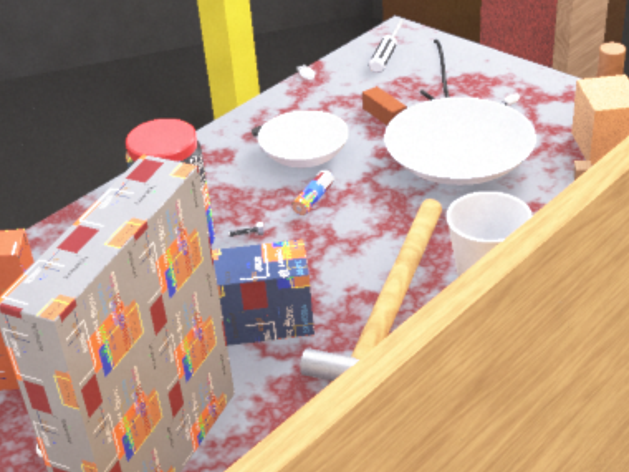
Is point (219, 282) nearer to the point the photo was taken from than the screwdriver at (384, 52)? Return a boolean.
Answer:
True
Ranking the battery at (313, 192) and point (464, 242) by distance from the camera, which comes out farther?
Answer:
The battery at (313, 192)
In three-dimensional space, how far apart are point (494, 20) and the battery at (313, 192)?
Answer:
1.64 m
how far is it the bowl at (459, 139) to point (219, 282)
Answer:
0.46 m
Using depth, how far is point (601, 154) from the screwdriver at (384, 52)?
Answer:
0.38 m
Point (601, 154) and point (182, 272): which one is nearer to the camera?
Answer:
Point (182, 272)
